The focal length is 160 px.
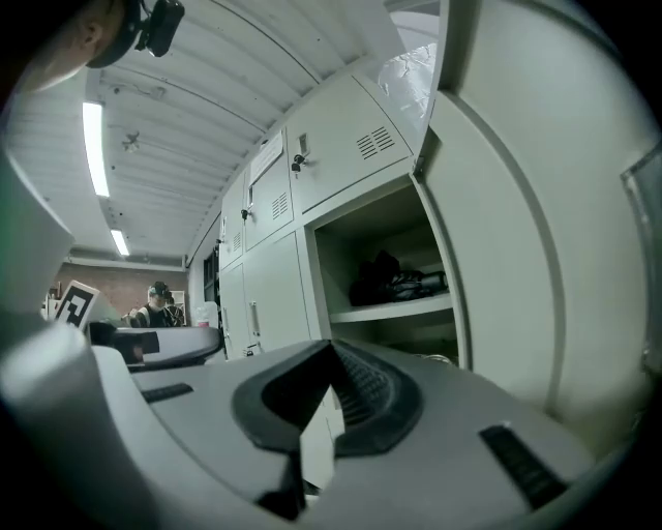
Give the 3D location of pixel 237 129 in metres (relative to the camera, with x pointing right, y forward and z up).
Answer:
(-0.958, 1.160, 1.369)

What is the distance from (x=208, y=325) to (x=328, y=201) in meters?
2.079

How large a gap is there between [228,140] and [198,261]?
128.10 inches

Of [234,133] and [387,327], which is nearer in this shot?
[387,327]

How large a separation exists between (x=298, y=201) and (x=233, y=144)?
179.7 cm

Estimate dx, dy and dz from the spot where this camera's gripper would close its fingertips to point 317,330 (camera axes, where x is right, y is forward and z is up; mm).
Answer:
(-22, 198, -85)

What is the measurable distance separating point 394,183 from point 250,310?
509 mm

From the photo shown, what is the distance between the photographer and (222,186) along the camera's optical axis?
6.039ft

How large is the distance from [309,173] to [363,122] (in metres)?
0.174

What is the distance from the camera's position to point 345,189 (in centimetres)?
29.1

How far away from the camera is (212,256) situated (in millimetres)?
3034

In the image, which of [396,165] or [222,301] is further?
[222,301]

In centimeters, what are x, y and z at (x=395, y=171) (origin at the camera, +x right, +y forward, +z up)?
(11.1, 23.4, 15.9)

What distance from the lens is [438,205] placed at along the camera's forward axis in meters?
0.193

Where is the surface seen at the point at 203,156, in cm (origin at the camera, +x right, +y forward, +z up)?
(-147.7, 128.9, 123.5)

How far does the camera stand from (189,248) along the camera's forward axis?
3213mm

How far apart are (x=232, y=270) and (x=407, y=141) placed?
2.267 feet

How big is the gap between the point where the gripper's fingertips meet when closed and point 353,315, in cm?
23.1

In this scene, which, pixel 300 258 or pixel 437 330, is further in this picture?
pixel 437 330

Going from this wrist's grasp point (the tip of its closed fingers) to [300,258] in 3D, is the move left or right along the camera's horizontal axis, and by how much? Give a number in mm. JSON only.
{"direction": "left", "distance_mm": 62}

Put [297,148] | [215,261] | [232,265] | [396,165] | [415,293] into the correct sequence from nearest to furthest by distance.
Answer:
[396,165] → [415,293] → [297,148] → [232,265] → [215,261]

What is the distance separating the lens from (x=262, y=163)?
51.8cm

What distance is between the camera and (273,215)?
42.6 centimetres

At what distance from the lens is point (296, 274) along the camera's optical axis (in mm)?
349

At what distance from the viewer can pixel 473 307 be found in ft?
0.508

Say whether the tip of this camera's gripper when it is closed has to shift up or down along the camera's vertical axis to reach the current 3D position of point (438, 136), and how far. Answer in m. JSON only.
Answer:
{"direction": "up", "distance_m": 0.197}

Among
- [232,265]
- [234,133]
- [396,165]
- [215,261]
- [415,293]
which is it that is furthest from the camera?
[215,261]
